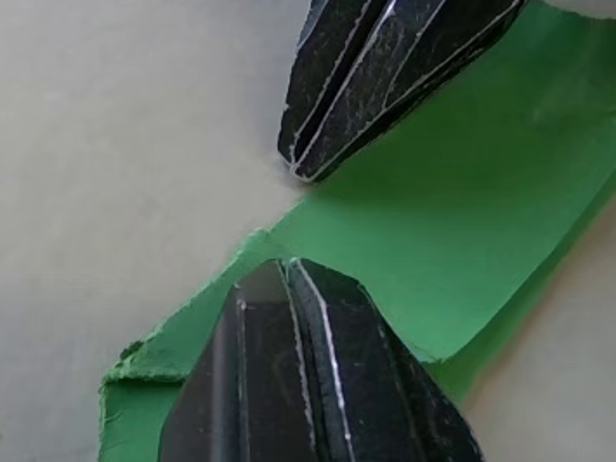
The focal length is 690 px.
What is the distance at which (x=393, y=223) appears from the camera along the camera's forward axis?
0.11 m

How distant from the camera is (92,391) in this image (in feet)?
0.30

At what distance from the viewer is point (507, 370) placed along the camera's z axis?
103 millimetres

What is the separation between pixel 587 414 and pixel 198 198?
0.216 feet

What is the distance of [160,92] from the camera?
0.396ft

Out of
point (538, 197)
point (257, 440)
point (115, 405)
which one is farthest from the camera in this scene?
point (538, 197)

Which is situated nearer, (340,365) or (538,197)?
(340,365)

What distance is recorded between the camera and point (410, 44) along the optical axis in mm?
104

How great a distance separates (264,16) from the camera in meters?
0.13

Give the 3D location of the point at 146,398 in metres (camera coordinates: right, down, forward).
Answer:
(-0.022, 0.023, 0.092)

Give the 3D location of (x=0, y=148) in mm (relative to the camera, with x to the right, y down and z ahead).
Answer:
(-53, -14, 112)

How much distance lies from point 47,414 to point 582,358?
78 mm

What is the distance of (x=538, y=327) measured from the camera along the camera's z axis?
0.11 meters

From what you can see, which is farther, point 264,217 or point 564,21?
point 564,21

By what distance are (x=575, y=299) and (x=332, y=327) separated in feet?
0.17

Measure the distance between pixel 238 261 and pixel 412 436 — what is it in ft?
0.16

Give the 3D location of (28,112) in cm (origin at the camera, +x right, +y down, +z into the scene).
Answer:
(-4.9, -2.1, 11.7)

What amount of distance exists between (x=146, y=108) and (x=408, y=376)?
0.07 meters

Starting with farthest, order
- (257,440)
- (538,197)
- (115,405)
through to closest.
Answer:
(538,197) > (115,405) > (257,440)

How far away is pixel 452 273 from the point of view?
107 mm

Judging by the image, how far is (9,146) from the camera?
11.2 cm

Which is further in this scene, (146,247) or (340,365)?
(146,247)
